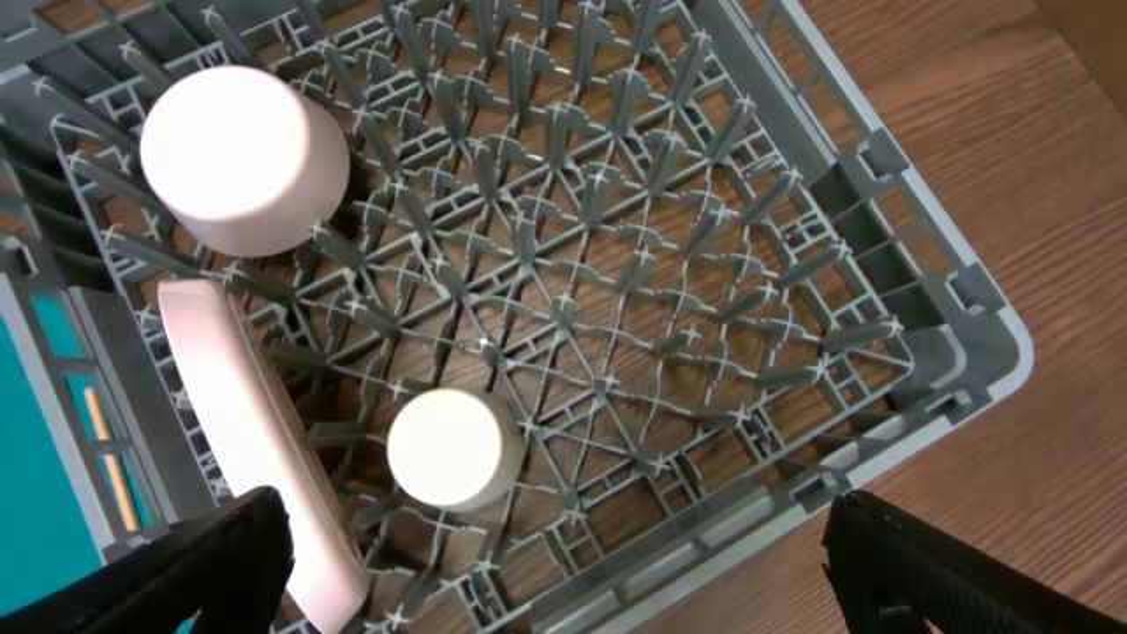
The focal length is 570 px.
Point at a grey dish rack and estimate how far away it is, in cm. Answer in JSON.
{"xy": [611, 113], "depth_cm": 41.6}
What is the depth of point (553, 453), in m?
0.387
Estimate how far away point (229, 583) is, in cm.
7.9
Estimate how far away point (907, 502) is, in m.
0.396
